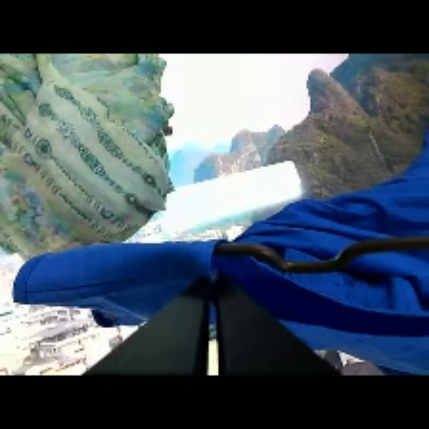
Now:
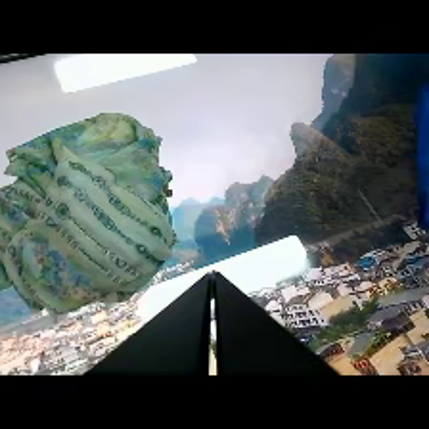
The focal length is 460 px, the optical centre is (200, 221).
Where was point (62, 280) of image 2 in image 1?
[39, 226]
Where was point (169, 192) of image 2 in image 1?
[169, 130]
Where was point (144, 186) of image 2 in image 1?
[141, 122]
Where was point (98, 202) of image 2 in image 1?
[86, 140]
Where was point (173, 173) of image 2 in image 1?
[175, 107]
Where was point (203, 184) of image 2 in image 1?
[209, 125]
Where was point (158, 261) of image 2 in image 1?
[148, 212]
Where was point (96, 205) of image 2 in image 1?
[83, 145]
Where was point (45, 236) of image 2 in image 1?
[21, 174]
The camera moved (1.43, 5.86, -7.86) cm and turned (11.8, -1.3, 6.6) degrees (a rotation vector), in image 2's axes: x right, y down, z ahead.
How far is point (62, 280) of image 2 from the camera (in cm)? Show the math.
In image 1: (39, 226)
Lens distortion: small
Without the rotation = (39, 226) rotated by (-11.8, 1.3, -6.6) degrees = (54, 340)
Disparity in y = 340 - 280 = 60 px
Pixels from centre = 340 - 221 = 119 px
Depth = (focal length · move down - pixels from centre · move ahead) / disparity = (460 · 5.86 - 119 · (-7.86)) / 60 = (2695.6 - (-935.34)) / 60 = 3630.94 / 60 = 60.5 cm
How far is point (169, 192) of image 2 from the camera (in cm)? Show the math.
In image 1: (169, 130)
Lens distortion: small
Without the rotation = (169, 130) rotated by (-11.8, 1.3, -6.6) degrees = (175, 229)
Disparity in y = 229 - 192 = 37 px
Pixels from centre = 229 - 221 = 8 px
Depth = (focal length · move down - pixels from centre · move ahead) / disparity = (460 · 5.86 - 8 · (-7.86)) / 37 = (2695.6 - (-62.88)) / 37 = 2758.48 / 37 = 74.6 cm
